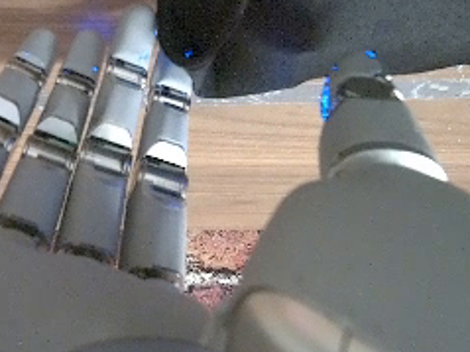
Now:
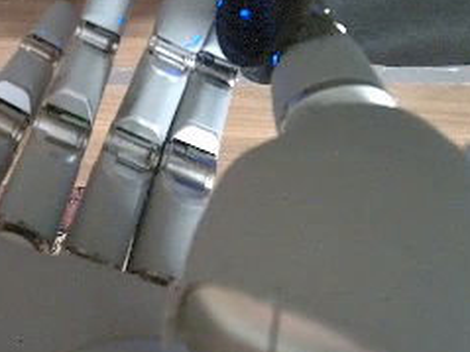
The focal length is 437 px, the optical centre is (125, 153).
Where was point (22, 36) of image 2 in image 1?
[4, 58]
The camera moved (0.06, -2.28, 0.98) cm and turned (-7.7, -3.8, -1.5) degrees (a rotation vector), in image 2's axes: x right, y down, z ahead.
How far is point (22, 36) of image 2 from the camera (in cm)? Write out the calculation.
In image 1: (4, 58)
Lens distortion: small, but non-square pixels can throw off triangulation
Depth by eye ≈ 19.5 cm
